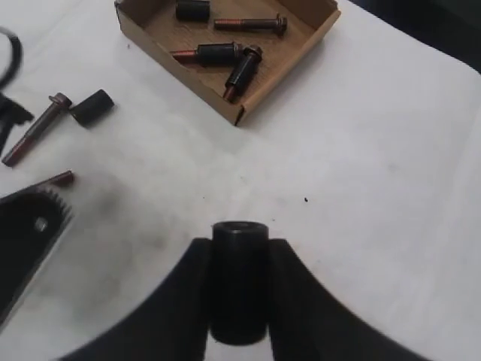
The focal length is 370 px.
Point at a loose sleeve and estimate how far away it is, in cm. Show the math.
Position in the image: (92, 107)
Endpoints: (75, 119), (109, 98)
Span in the image = √((109 − 75)² + (119 − 98)²) = 40 px
Physical span ≈ 3.4 cm
Distance = focal length × physical span ÷ span in the image = 370 × 3.4 ÷ 40 = 31.4 cm
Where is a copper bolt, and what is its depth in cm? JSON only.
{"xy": [252, 25], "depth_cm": 37.9}
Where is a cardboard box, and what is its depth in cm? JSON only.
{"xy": [151, 44], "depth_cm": 33.4}
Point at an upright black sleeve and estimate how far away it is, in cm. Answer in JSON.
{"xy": [239, 289], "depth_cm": 10.4}
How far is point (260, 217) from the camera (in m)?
0.325
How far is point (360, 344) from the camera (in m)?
0.063
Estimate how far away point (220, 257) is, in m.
0.107
